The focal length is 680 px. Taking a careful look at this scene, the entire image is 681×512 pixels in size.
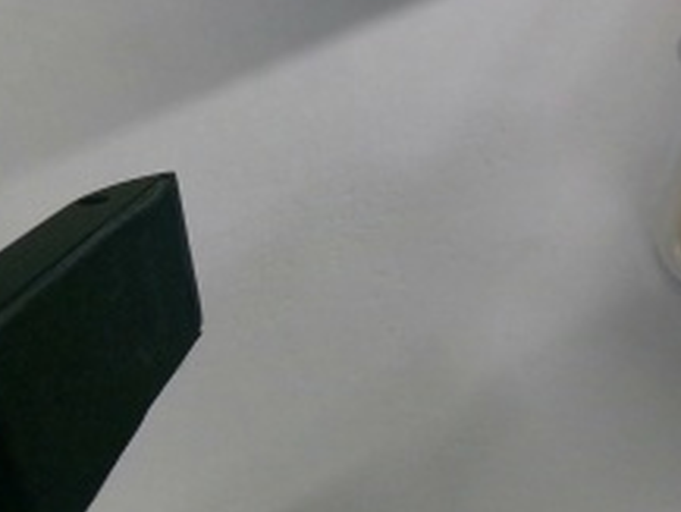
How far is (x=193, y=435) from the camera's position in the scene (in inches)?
6.29

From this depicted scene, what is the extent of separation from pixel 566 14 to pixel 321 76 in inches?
3.22

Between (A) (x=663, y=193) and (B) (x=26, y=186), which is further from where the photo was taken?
(B) (x=26, y=186)

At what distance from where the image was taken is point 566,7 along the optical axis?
0.211 m

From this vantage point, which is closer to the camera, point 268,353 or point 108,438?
point 108,438

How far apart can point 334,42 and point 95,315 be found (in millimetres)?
158

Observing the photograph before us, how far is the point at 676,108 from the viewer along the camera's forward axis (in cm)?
18.3

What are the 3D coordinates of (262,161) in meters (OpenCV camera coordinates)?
(-0.021, -0.027, 0.197)

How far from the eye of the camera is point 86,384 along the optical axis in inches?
3.09

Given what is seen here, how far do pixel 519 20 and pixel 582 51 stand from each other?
2.4 centimetres

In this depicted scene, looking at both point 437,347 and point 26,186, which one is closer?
point 437,347

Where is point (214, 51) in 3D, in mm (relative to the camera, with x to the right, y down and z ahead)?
(-38, -65, 222)

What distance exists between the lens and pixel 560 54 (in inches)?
7.90

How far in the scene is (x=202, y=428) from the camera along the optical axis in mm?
160

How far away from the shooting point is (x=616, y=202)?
0.561 feet

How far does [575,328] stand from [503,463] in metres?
0.036

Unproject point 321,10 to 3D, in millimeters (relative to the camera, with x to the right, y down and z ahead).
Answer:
(-6, -81, 225)

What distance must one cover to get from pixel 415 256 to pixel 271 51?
0.089m

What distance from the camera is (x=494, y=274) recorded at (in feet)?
0.547

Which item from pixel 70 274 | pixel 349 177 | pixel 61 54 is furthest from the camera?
pixel 61 54

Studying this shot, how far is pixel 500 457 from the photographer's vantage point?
0.475ft

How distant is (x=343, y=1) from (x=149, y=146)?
7.9 centimetres

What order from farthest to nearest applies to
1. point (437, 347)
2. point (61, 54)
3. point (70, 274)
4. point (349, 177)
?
point (61, 54) > point (349, 177) > point (437, 347) > point (70, 274)
